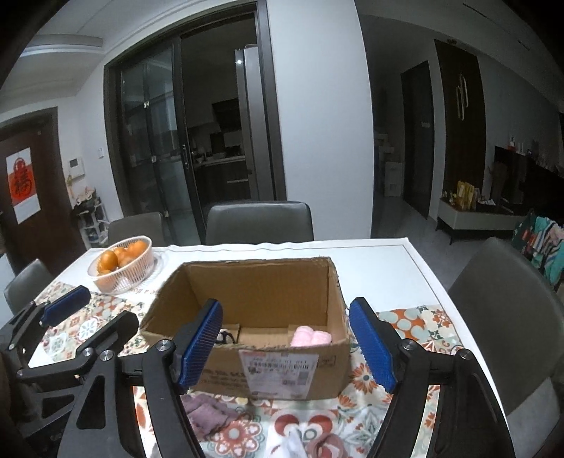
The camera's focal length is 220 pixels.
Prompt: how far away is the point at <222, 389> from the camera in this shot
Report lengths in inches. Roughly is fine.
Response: Around 9 in.

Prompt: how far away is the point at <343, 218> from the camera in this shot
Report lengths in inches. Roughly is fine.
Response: Around 58 in.

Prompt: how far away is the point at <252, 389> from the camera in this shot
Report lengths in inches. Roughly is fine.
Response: Around 9 in.

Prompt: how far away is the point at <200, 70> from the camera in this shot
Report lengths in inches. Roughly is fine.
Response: Around 101 in.

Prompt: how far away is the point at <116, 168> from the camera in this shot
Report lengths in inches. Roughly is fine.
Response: Around 58 in.

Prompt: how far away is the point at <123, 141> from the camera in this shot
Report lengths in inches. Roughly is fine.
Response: Around 56 in.

